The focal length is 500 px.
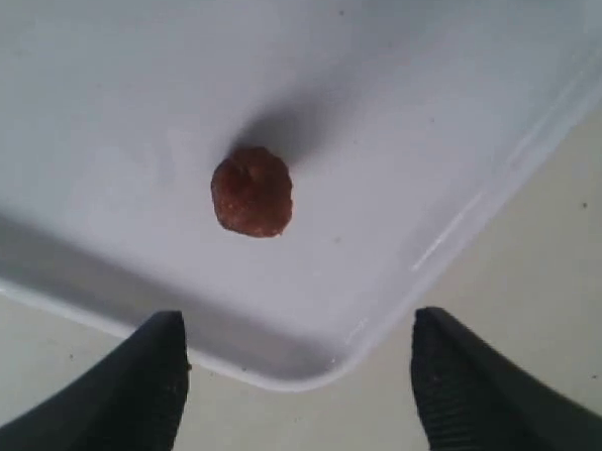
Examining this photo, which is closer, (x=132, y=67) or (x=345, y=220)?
(x=132, y=67)

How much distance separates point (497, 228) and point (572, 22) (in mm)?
79

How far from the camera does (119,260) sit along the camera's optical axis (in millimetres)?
164

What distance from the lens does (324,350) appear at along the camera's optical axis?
0.205 metres

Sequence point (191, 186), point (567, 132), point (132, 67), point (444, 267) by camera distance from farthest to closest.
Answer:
point (444, 267)
point (567, 132)
point (191, 186)
point (132, 67)

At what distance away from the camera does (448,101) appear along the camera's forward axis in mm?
164

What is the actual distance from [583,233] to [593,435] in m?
0.171

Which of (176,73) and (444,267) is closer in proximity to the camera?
(176,73)

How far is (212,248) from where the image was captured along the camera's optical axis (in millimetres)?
170

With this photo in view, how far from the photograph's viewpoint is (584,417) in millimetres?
74

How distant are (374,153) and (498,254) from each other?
0.265 feet

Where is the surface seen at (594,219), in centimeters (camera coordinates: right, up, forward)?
(12.4, 0.3, 21.4)

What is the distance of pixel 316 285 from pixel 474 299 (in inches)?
3.00

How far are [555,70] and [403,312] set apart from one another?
0.345ft

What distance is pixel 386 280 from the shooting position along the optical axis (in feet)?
0.645

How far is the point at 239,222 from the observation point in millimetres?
142

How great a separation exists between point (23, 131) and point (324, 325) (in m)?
0.127

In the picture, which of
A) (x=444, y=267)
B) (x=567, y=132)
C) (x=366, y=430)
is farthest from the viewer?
(x=366, y=430)

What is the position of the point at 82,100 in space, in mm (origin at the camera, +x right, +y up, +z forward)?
(-60, 34, 135)

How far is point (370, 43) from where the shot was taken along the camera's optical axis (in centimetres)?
14.7

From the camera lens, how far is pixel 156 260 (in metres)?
0.167

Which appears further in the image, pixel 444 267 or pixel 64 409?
pixel 444 267

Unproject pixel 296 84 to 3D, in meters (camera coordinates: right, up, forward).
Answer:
(-0.001, 0.042, 0.148)
